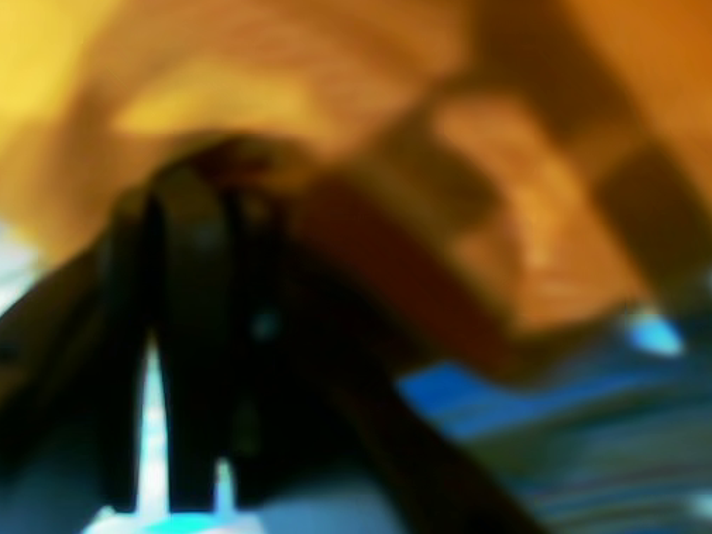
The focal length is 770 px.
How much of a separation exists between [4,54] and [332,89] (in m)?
0.05

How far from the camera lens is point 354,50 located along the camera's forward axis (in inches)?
4.26

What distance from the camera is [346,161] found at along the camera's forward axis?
0.12m

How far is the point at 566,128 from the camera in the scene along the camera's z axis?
10.9 centimetres

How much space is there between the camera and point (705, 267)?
0.12 metres

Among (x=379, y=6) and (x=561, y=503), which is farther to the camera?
(x=561, y=503)

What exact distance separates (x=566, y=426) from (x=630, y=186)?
1.64 inches

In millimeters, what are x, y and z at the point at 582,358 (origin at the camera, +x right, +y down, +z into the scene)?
(33, 14, 125)

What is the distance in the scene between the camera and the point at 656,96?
10.5 cm

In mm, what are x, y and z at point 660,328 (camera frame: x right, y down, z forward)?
(42, 9, 121)

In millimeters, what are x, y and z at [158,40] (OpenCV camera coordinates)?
(-30, -34, 112)

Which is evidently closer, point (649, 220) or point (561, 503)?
point (649, 220)

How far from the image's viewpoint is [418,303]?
0.13 meters

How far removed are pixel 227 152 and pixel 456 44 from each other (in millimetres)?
37

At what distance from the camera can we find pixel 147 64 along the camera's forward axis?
0.374ft

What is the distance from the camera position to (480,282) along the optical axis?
12.2 centimetres

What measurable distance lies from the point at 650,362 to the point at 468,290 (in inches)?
1.08

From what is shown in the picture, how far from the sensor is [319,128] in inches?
4.50

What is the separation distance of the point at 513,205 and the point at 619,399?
0.04 m

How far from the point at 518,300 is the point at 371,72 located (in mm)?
41

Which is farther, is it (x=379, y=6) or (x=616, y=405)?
(x=616, y=405)
